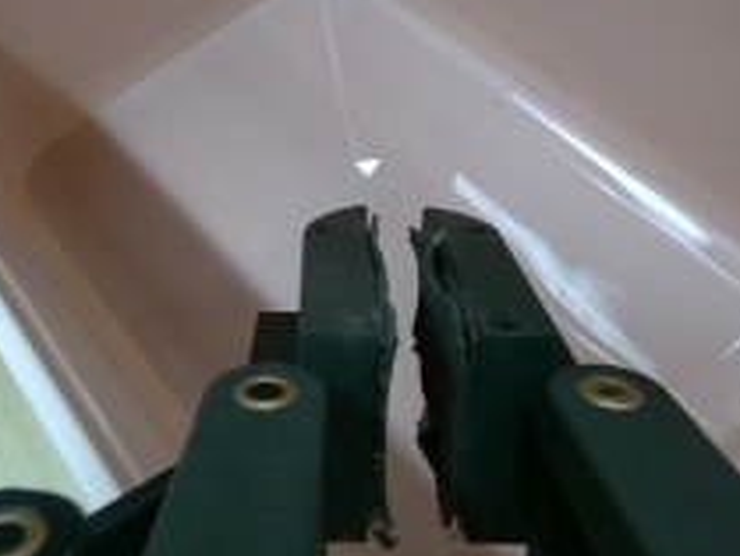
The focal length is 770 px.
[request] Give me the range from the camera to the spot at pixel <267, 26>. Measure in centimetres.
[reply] Around 27 centimetres.
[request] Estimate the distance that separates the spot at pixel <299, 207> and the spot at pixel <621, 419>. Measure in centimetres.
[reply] Around 18 centimetres.
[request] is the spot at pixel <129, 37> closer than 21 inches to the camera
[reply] Yes.
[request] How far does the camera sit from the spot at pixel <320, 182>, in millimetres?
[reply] Around 239 millimetres.
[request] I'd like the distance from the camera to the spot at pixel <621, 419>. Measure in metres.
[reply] Around 0.07 metres.
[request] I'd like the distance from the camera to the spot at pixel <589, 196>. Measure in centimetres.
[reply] Around 23 centimetres.
